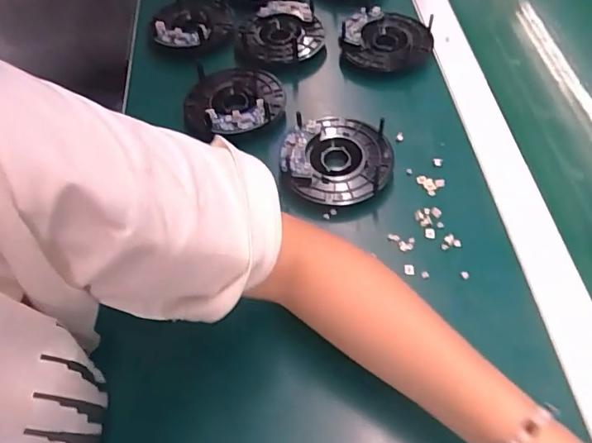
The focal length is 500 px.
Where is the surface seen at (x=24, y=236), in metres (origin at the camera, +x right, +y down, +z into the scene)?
(-0.109, 0.006, 0.199)

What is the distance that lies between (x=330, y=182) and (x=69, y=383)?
0.269 m

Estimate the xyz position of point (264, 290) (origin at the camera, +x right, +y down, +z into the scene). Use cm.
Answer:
(-2.1, 4.6, 33.0)

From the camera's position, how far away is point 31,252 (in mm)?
207

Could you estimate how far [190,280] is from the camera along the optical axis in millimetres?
267

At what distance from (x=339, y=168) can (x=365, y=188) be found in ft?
0.114

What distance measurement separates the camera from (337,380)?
0.343 m

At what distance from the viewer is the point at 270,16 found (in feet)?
1.889

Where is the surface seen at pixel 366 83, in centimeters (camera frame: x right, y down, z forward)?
(7.7, -15.0, 54.2)

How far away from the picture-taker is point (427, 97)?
1.703ft

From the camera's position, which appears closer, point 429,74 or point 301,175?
point 301,175

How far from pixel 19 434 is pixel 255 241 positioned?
139 mm

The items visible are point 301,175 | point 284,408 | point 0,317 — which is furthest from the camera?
point 301,175

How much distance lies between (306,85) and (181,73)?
0.197m

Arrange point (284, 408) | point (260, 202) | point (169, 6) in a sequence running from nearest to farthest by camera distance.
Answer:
point (260, 202) → point (284, 408) → point (169, 6)

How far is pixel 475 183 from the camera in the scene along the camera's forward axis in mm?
440

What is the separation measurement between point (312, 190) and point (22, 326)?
0.895ft

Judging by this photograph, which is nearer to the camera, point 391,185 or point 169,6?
point 391,185

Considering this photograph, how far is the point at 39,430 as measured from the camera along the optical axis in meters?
0.222

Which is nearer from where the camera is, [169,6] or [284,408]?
[284,408]

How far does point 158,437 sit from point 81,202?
0.205m

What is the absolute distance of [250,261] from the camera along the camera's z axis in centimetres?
27.2

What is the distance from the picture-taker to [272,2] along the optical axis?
0.587 m
